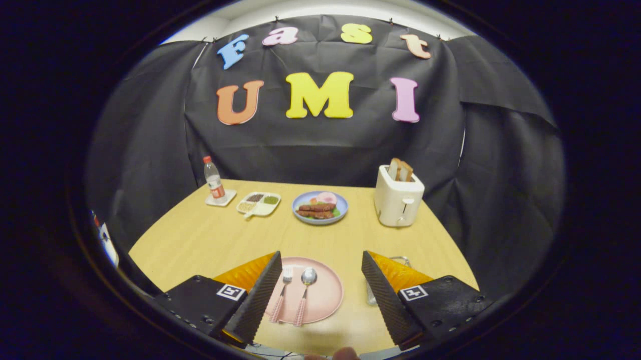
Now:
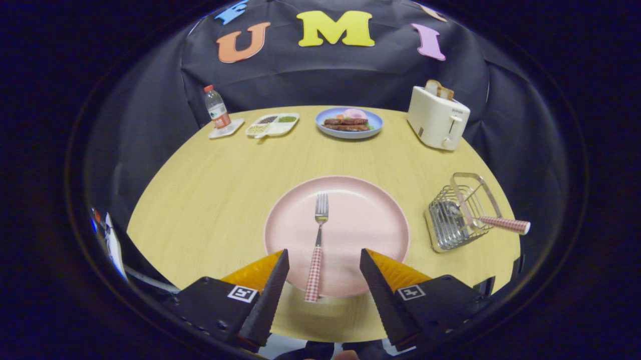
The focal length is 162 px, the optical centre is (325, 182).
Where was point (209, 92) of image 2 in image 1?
[208, 163]
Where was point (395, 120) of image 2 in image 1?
[363, 199]
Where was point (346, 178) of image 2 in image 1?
[304, 261]
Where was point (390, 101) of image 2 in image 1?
[363, 177]
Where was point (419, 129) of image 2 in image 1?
[379, 210]
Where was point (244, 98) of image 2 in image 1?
[238, 167]
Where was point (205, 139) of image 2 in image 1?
[202, 203]
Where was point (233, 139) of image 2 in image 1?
[226, 210]
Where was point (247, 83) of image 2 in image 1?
[240, 154]
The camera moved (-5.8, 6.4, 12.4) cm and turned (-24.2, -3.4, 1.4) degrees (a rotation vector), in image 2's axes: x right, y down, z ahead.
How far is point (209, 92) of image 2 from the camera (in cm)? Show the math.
In image 1: (208, 163)
Lens distortion: too large to triangulate
Depth ≈ 33.0 cm
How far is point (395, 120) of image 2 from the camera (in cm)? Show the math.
In image 1: (363, 199)
Lens distortion: too large to triangulate
Depth ≈ 51.6 cm
